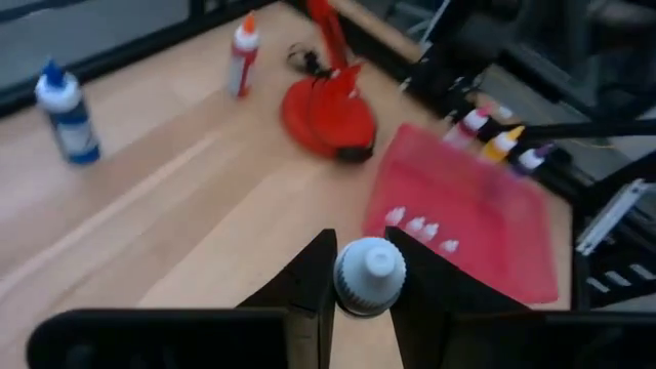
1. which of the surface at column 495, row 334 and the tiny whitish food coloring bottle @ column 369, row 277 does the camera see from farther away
tiny whitish food coloring bottle @ column 369, row 277
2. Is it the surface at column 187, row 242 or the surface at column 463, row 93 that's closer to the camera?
surface at column 187, row 242
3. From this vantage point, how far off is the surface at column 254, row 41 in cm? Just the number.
42.1
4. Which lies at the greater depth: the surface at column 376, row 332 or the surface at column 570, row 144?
surface at column 570, row 144
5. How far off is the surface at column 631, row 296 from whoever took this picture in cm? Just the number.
67.6
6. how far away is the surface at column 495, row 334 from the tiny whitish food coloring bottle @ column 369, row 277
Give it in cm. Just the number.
3.2
